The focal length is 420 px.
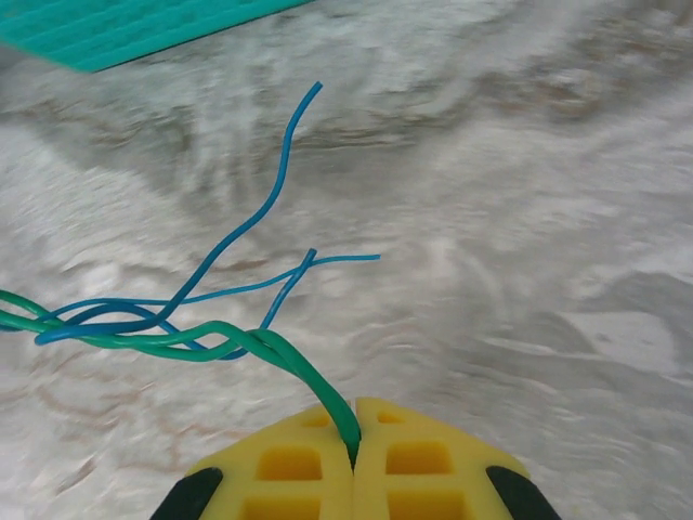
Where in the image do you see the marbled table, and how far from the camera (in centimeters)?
[563,217], 15.9 centimeters

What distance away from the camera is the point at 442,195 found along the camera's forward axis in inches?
6.86

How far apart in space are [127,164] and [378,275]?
153mm

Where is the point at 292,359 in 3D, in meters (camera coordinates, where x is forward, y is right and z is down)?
(0.079, -0.010, 0.018)

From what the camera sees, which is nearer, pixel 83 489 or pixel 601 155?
pixel 601 155

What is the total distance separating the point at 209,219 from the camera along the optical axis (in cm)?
20.3

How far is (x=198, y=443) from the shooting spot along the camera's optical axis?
0.179 meters

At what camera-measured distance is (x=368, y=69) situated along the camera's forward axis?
0.649 ft

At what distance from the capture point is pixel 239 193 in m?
0.202

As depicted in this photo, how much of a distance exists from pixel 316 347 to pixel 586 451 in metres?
0.103

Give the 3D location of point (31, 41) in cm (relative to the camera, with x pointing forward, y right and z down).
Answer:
(20.8, -15.7, -10.8)

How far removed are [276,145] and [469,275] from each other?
108 mm

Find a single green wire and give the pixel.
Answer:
(284, 354)

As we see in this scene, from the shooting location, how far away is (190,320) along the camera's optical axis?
194mm

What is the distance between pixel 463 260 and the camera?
16.6cm

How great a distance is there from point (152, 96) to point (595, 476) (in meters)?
0.267

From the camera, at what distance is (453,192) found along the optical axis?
0.569 feet

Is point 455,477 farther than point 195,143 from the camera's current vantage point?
No

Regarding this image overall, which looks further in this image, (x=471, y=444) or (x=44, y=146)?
(x=44, y=146)
